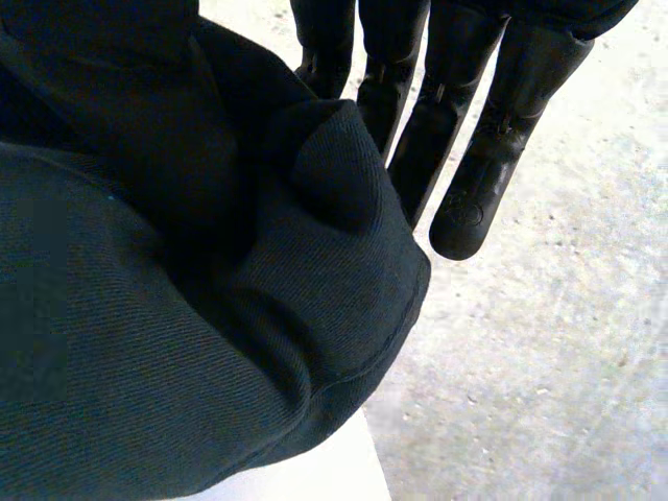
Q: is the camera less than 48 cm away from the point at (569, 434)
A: no
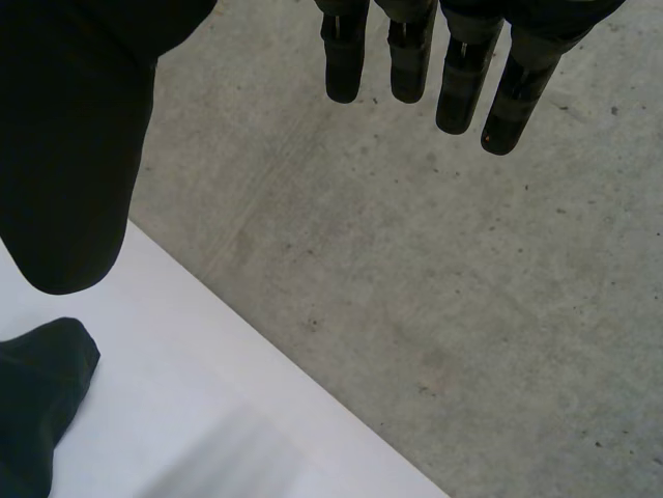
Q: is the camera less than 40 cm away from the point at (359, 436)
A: no
